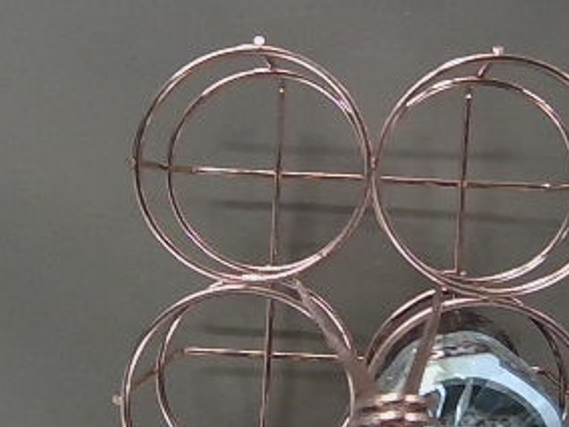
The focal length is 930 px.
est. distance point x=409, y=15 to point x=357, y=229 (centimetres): 10.7
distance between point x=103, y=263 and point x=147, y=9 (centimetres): 12.9
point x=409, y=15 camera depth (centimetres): 45.3
